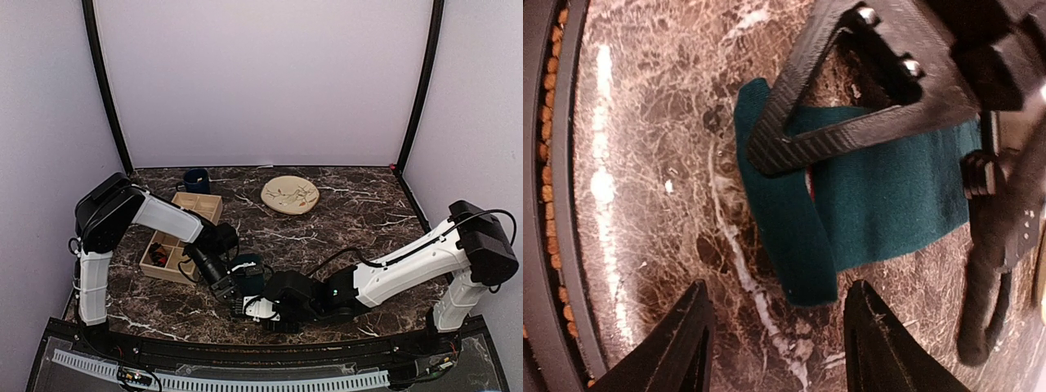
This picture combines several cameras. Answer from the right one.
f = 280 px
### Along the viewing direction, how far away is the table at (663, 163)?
Somewhere near 0.108 m.

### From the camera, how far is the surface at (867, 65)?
About 0.104 m.

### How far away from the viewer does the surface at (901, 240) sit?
0.138 m from the camera.

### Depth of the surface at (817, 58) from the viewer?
The surface at (817, 58) sits about 0.082 m away.

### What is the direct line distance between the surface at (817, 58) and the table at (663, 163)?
approx 0.072 m

